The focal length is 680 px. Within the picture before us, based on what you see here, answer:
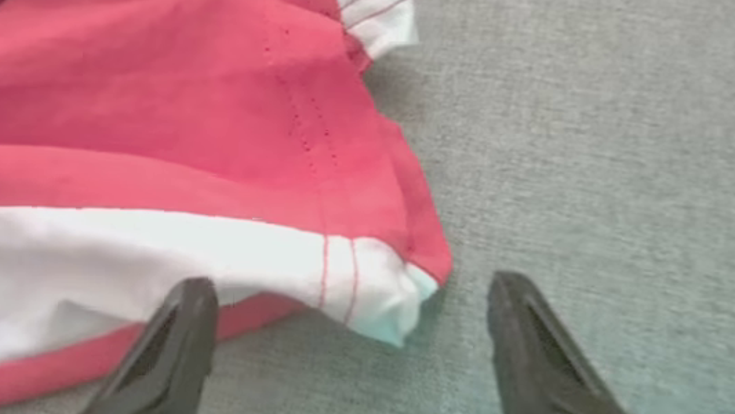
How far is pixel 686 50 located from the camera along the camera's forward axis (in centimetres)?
18.7

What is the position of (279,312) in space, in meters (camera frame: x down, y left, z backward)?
(0.023, 0.019, -0.143)

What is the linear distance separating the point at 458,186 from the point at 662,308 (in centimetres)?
5.1

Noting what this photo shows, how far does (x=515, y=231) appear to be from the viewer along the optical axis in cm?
15.3

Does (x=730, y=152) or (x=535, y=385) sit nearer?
(x=535, y=385)

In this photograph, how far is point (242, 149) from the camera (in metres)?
0.152

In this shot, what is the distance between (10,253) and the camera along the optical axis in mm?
135

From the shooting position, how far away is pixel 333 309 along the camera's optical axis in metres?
0.112

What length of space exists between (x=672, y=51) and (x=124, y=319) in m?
0.155

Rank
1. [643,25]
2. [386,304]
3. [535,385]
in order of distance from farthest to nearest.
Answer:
[643,25] > [386,304] > [535,385]

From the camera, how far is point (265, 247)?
0.119 m

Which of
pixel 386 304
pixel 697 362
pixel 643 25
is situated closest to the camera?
pixel 386 304

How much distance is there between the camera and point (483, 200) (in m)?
0.159

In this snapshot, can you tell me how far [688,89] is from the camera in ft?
0.585

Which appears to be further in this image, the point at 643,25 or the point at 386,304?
the point at 643,25

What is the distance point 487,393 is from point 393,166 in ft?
0.176

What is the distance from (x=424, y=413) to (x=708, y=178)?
0.286 feet

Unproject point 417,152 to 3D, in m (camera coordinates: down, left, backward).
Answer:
(-0.013, -0.012, -0.169)

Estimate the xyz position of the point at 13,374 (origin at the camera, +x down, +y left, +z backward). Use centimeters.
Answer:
(3.5, 7.3, -13.5)

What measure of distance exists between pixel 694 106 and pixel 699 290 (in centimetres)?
5.5

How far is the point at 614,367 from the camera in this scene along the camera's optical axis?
13.3 cm

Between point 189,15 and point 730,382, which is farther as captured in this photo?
point 189,15

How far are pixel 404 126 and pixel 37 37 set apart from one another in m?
0.090
